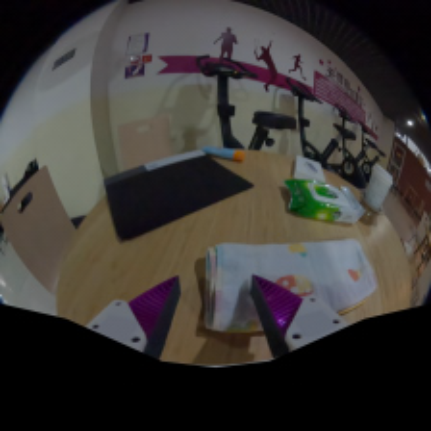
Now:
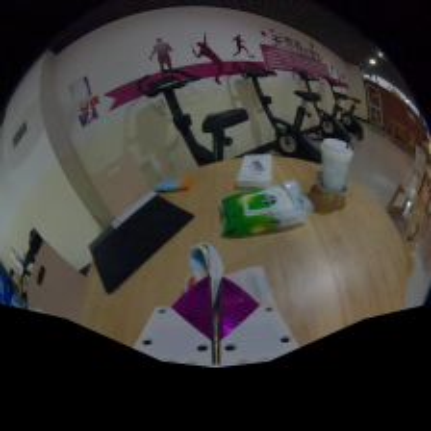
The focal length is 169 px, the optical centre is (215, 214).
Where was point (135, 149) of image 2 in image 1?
[167, 120]
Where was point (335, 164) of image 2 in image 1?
[381, 185]
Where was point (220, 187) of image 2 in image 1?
[275, 171]
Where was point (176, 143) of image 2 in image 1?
[207, 129]
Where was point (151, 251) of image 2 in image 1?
[200, 203]
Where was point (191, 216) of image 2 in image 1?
[250, 185]
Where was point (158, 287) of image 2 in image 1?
[211, 246]
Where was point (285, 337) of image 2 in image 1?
on the gripper
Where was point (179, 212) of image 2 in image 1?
[236, 178]
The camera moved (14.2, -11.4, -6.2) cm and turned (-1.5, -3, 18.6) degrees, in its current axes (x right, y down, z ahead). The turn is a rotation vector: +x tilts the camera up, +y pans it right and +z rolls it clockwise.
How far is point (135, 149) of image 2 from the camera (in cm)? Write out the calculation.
Same point in image 1: (167, 120)
Lens distortion: too large to triangulate
Estimated depth ~ 156.9 cm
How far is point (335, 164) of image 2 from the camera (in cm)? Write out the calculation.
Same point in image 1: (381, 185)
Lens distortion: too large to triangulate
Estimated depth ~ 31.1 cm
